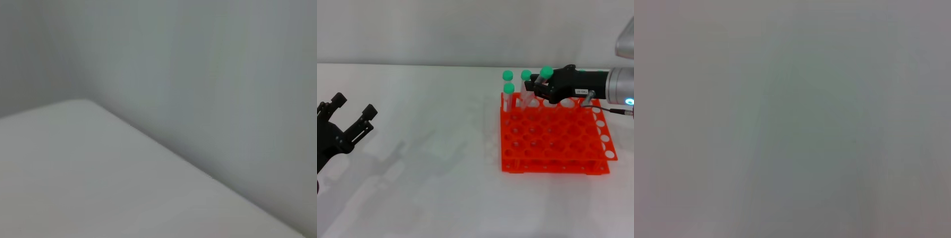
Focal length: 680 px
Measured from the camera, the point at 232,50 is 0.55 metres away.
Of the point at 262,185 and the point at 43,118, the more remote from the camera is the point at 43,118.
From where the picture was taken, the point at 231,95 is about 0.57 metres away.
